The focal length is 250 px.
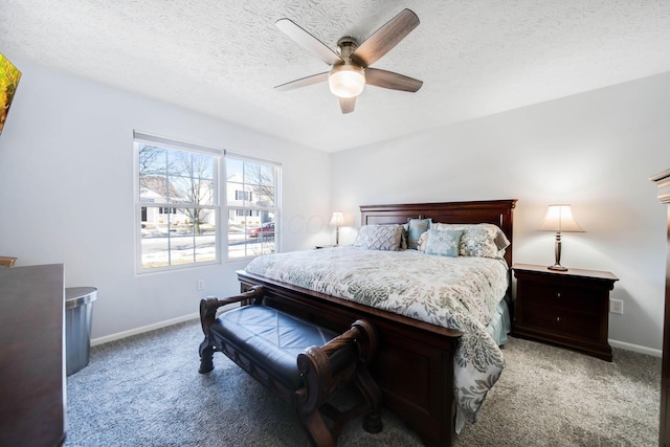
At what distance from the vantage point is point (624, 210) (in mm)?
2344

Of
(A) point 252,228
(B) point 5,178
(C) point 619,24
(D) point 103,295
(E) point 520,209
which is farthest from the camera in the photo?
(A) point 252,228

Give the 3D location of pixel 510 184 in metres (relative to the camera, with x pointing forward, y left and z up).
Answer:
(2.93, -2.05, 0.45)

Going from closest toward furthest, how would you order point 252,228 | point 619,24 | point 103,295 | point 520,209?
point 619,24
point 103,295
point 520,209
point 252,228

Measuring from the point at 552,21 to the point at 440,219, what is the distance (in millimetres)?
2146

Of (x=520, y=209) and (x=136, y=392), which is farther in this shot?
(x=520, y=209)

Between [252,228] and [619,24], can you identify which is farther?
[252,228]

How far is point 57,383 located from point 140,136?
2905 millimetres

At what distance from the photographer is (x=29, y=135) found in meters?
2.08

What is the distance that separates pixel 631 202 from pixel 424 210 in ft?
6.26

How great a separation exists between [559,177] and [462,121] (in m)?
1.26

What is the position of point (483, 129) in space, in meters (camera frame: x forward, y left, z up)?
(3.10, -1.83, 1.17)

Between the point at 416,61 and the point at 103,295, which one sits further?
the point at 103,295

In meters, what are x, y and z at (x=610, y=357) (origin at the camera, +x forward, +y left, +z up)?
(2.10, -2.31, -1.12)

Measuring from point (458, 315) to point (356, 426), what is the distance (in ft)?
2.92

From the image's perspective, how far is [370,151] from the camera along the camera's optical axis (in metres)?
4.22

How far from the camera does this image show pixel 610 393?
5.66 feet

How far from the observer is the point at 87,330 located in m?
2.02

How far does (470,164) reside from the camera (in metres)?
3.21

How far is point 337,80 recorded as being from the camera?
5.56 ft

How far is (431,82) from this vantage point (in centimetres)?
232

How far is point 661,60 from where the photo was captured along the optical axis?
2.01 m

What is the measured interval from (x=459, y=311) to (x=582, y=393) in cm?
135
